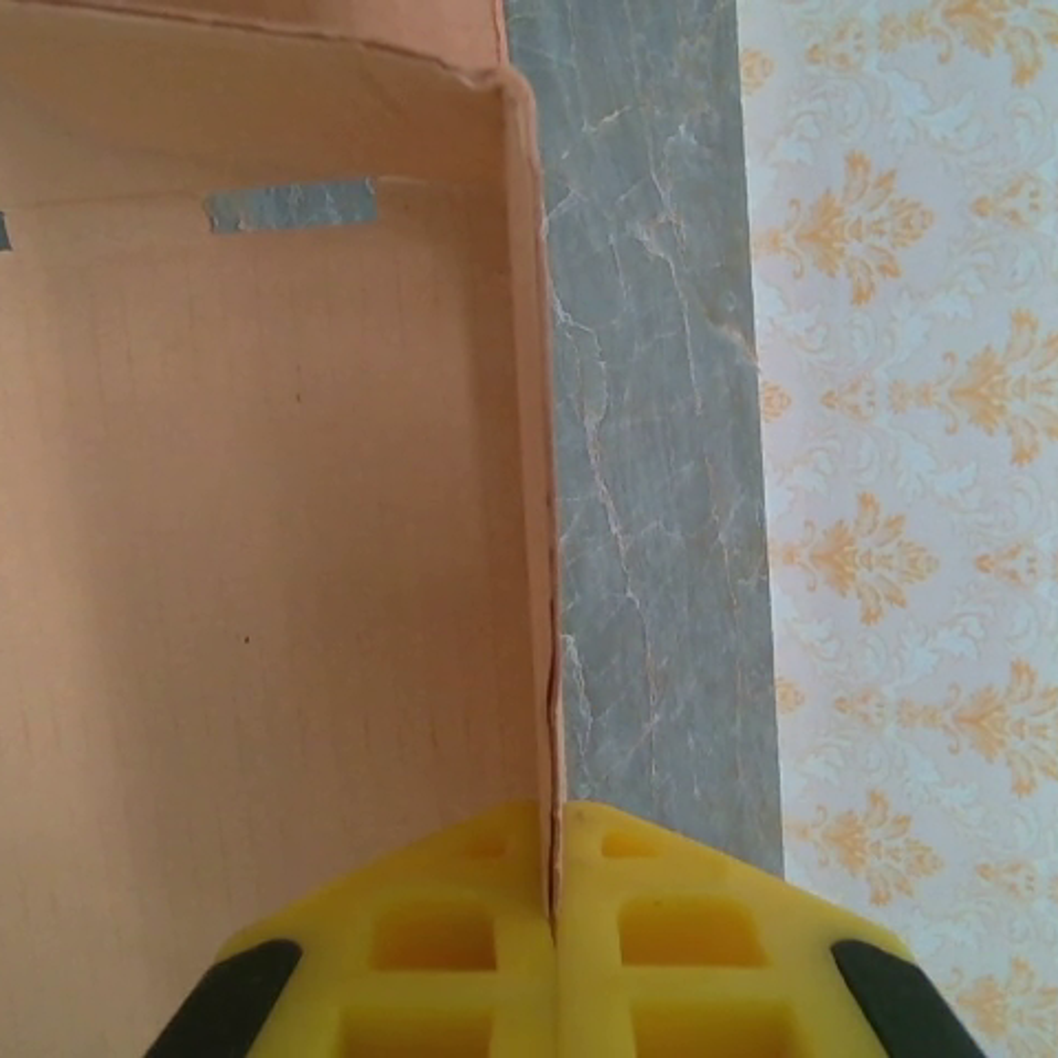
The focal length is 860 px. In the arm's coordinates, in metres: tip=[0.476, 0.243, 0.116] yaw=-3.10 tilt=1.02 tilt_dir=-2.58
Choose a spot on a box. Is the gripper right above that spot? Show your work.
Box: at (203, 611)
Spot straight below the gripper: (299, 772)
Gap right in the image ≈ -0.007 m
Gap up in the image ≈ 0.022 m
Image right, in the arm's axes = (cos(yaw), sin(yaw)) = (cos(-3.10), sin(-3.10)) = (-0.999, -0.042)
Image up, in the arm's axes = (-sin(yaw), cos(yaw)) = (0.042, -0.999)
Move = gap right · image right + gap up · image up = -0.007 · (-0.999, -0.042) + 0.022 · (0.042, -0.999) = (0.008, -0.022) m
Goal = tip + move = (0.476, 0.243) + (0.008, -0.022) = (0.484, 0.221) m
Distance to move = √(0.008² + (-0.022)²) = 0.023 m
Lined up (within 0.02 m)? 0.023 ≥ 0.02, so no
